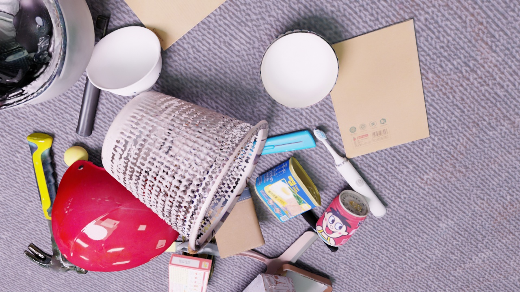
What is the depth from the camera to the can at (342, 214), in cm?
68.9
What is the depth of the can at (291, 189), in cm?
68.4
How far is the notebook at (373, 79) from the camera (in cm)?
62.0
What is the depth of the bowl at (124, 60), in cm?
58.0
